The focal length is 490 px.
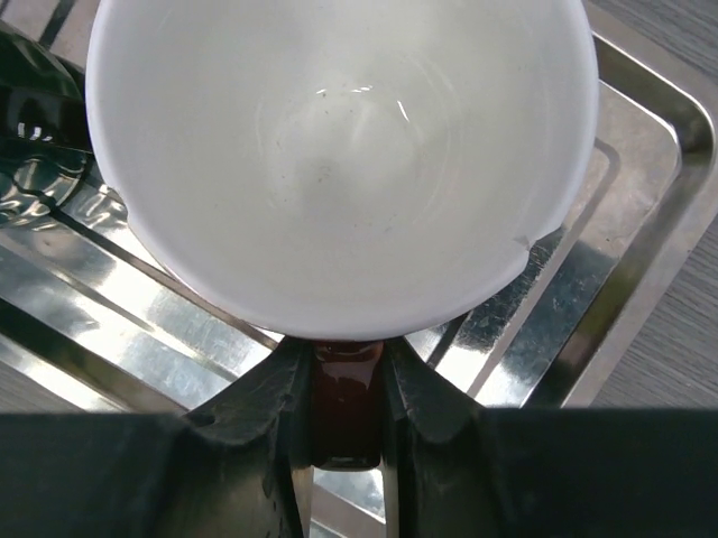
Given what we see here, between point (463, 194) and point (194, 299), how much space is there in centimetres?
13.7

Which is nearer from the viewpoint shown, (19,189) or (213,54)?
(213,54)

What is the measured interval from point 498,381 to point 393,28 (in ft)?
0.51

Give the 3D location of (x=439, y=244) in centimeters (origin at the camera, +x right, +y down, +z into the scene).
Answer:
(2.1, -0.6, 12.6)

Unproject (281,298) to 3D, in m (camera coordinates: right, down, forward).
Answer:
(-0.018, 0.007, 0.111)

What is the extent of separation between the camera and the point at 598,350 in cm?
21.0

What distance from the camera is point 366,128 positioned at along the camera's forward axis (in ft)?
0.48

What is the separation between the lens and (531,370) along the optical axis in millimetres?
219

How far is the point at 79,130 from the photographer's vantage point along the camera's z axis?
148 millimetres

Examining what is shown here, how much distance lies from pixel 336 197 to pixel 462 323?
3.94 inches

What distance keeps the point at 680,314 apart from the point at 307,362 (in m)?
0.19

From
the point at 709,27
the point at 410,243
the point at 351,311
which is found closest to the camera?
the point at 351,311

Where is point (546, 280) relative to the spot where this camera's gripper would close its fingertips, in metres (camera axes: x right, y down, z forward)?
(0.087, -0.015, 0.067)

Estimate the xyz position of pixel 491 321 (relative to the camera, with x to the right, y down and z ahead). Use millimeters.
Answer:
(60, 23, 217)

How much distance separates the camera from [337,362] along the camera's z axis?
0.12 meters

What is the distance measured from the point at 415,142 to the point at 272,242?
53 mm

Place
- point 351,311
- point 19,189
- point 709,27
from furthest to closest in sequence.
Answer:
point 709,27 → point 19,189 → point 351,311

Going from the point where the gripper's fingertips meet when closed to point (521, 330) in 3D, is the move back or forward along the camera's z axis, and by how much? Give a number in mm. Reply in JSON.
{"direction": "forward", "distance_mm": 68}

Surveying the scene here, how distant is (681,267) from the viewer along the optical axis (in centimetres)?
21.7

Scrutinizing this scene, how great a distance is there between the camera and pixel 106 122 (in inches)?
4.15

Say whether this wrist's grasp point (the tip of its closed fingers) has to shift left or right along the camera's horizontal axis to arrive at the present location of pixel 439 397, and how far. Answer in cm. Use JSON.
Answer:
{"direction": "right", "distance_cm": 1.8}

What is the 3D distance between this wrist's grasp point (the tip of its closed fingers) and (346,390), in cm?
3.6

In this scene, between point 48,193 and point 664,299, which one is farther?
point 664,299

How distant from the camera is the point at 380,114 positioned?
5.74 inches

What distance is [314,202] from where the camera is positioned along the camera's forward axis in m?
0.14

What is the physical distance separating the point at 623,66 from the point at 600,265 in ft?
0.28
